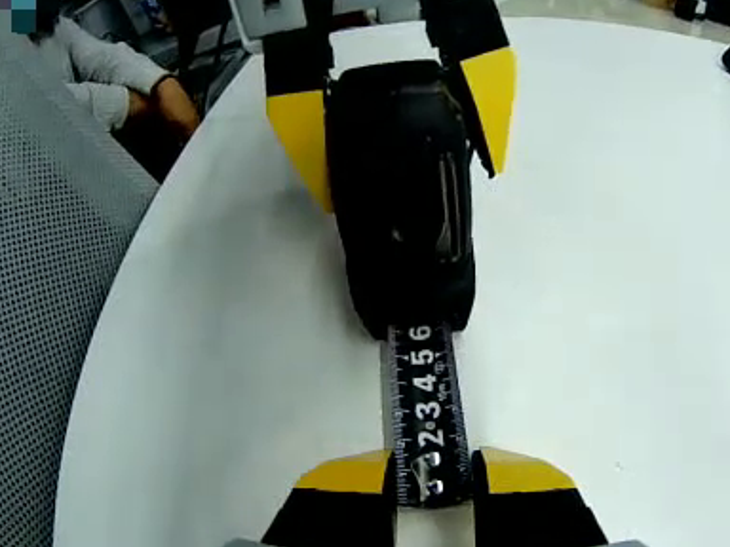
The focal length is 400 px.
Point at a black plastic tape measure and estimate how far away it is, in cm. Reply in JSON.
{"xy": [426, 399], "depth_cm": 12.7}
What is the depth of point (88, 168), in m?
0.200
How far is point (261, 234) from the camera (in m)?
0.200
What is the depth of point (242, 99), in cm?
31.9
